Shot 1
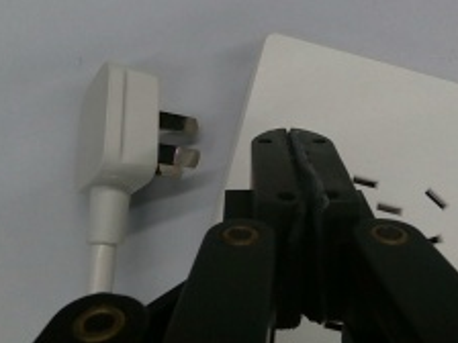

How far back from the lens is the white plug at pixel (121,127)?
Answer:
I'd estimate 4.9 in.
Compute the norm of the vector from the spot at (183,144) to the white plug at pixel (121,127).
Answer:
Close to 1.5 in.
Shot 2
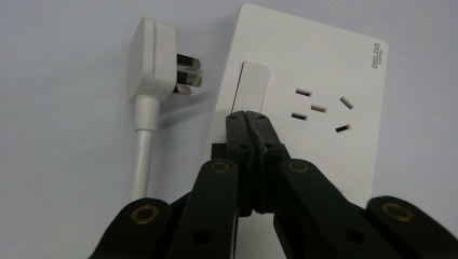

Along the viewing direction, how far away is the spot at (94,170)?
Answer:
Close to 5.0 in.
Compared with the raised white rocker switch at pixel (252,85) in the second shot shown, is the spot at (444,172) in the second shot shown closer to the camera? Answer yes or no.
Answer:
No
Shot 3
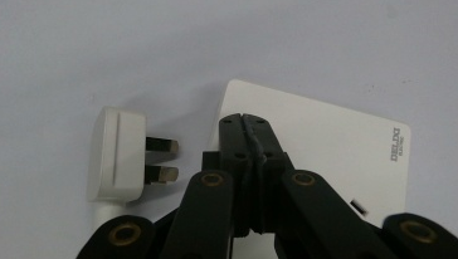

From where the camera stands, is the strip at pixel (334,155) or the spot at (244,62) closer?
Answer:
Going with the strip at pixel (334,155).
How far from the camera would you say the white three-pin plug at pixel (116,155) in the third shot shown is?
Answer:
The depth is 3.8 in.
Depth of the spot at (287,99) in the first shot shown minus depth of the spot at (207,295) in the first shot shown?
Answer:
by 3.1 in
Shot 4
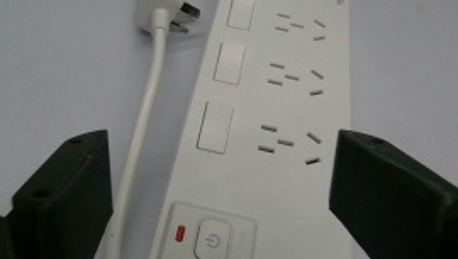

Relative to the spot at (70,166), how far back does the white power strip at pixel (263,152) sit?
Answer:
Estimated 4.1 in.
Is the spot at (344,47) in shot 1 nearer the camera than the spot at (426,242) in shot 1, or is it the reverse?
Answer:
The spot at (426,242) in shot 1.
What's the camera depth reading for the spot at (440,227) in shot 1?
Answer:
That's 5.2 in.
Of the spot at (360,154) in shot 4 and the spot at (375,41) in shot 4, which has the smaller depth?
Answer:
the spot at (360,154) in shot 4
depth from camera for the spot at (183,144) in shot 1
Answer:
Roughly 6.3 in from the viewpoint.
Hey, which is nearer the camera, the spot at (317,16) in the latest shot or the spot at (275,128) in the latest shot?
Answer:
I'd say the spot at (275,128) in the latest shot.
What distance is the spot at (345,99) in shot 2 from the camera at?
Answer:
Roughly 4.7 in from the viewpoint.
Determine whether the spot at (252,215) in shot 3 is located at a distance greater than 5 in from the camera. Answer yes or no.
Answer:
No
